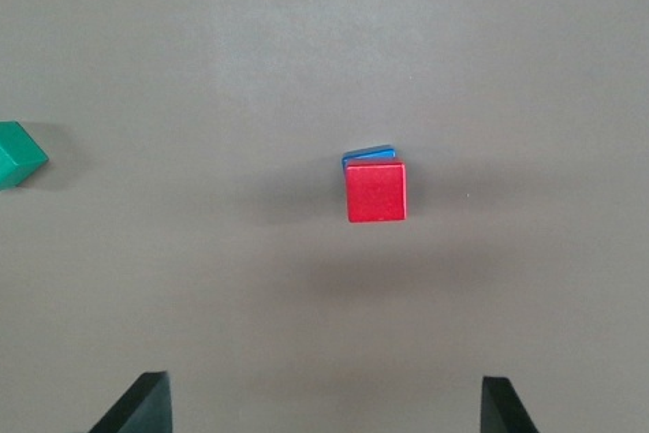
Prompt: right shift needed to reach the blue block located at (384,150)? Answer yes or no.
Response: yes

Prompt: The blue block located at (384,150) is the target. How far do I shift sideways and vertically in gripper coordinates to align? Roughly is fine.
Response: right by 0.03 metres and up by 0.06 metres

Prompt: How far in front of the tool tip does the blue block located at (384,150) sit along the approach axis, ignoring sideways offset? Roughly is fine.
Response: 0.34 metres

